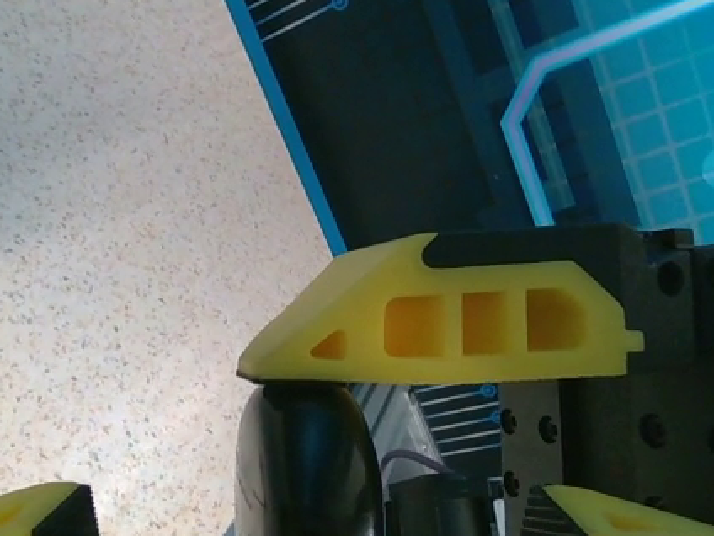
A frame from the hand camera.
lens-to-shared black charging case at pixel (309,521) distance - 97 mm
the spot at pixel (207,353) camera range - 456 mm
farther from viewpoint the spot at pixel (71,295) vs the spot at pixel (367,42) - The spot at pixel (367,42)
